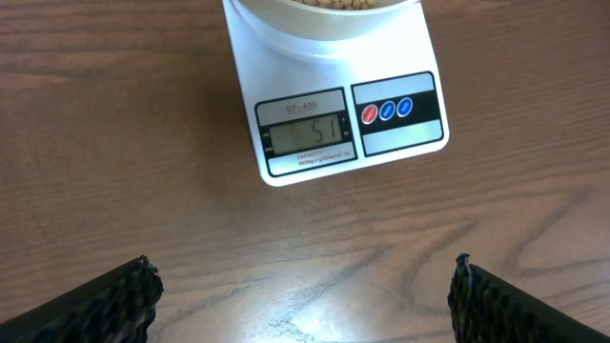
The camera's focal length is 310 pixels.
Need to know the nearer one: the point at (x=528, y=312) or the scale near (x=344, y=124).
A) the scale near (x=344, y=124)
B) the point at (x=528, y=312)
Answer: B
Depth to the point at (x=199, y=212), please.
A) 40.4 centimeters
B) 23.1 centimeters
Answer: B
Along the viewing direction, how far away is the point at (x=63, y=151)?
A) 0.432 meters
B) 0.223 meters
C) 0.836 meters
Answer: B
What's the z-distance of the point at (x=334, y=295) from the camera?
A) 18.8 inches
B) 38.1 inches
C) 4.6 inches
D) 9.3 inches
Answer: D
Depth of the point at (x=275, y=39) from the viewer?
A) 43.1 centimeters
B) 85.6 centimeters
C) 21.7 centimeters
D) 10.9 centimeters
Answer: C
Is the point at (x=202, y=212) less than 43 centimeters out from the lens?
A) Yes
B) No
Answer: A
